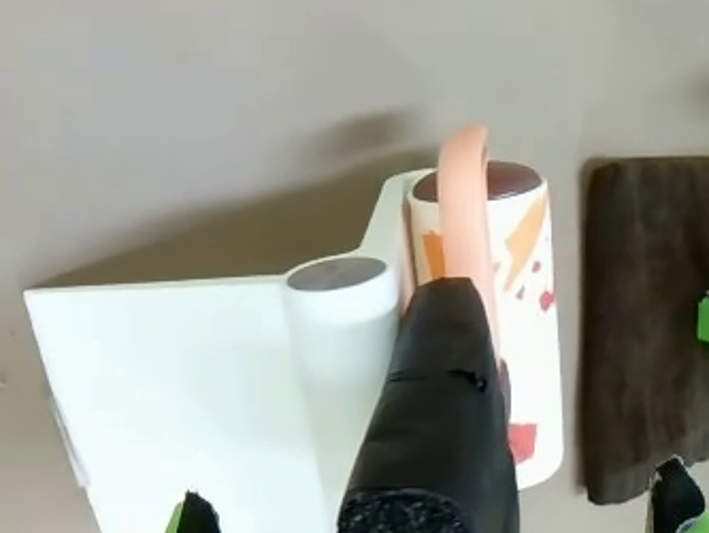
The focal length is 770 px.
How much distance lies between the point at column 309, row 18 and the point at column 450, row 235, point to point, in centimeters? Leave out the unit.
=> 8.9
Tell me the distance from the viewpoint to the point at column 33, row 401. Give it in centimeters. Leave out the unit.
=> 21.6
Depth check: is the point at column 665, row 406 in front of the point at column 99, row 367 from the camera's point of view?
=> No.
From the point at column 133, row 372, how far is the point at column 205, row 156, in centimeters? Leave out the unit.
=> 6.9
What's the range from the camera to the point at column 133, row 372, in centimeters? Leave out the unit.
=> 20.3
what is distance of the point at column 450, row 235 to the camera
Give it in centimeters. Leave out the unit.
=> 19.9
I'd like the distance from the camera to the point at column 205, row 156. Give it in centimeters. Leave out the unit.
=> 22.9
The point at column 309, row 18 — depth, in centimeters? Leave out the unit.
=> 23.7
